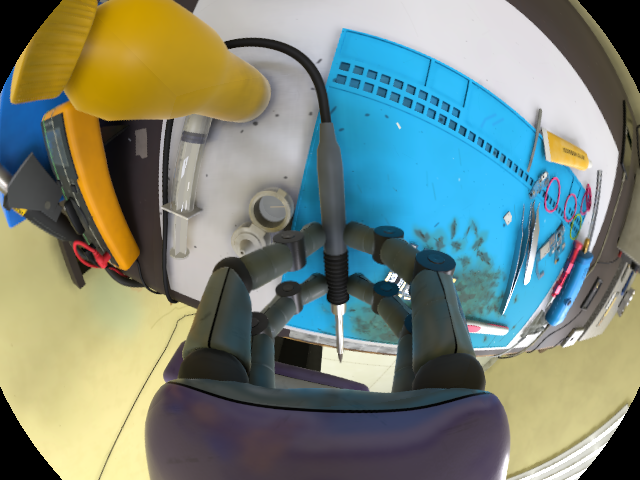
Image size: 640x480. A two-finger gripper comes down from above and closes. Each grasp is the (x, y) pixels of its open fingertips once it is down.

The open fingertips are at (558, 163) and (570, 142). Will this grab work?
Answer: No

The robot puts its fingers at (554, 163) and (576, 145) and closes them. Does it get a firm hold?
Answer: No

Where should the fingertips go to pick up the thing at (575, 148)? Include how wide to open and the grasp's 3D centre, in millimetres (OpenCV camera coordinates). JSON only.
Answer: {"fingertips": [[563, 179], [564, 126]], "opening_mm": 56, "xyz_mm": [249, -88, 95]}

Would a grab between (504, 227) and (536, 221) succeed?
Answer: No

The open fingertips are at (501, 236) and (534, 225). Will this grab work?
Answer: No

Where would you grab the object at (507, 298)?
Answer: [[503, 271], [523, 264]]

